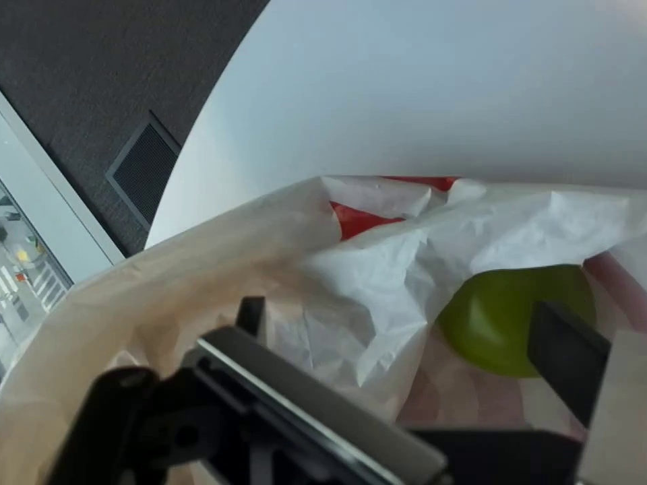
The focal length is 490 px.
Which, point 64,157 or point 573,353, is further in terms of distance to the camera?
point 64,157

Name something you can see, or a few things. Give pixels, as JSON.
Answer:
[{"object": "bag", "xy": [371, 304]}]

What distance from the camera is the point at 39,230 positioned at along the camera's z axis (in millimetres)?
1486

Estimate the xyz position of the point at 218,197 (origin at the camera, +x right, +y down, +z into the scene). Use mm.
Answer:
(-69, -30, 325)

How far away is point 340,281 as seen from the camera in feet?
0.683

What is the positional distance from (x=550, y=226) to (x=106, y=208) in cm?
141.5

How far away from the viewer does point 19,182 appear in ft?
4.897

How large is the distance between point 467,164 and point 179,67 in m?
1.112

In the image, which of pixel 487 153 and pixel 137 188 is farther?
pixel 137 188

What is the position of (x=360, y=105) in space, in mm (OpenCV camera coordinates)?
(21, -78, 282)

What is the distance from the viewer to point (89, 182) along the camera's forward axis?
4.590 ft

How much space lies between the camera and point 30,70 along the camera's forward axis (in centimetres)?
141.3

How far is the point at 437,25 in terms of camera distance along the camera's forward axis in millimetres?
262

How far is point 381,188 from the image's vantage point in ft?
0.731

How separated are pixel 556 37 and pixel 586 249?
0.136 metres

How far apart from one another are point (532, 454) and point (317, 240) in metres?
0.152

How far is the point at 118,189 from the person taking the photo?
1.357 metres

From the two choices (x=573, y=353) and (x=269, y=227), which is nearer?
(x=573, y=353)
